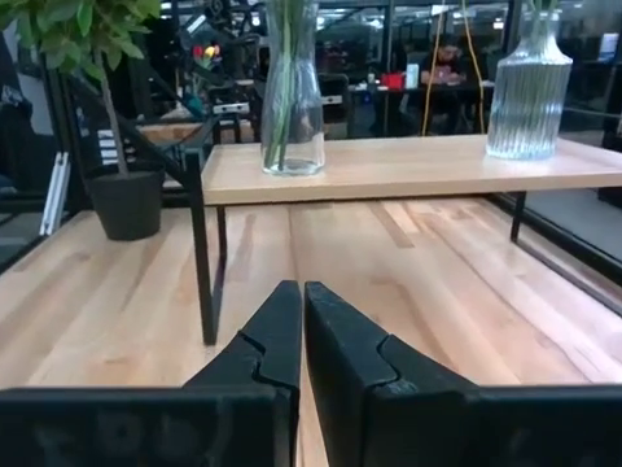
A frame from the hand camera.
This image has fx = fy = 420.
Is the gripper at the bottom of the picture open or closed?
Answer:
Closed
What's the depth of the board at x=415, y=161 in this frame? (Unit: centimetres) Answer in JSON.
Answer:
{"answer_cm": 41.1}
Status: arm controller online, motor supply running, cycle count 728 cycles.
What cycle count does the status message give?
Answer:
The cycle count is 728 cycles.
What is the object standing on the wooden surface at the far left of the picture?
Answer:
A leafy plant in a black pot
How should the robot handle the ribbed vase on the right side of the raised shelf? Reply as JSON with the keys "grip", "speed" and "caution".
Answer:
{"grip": "gentle but secure, around the body", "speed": "slow", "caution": "keep it upright, as it looks breakable and has stems in it"}
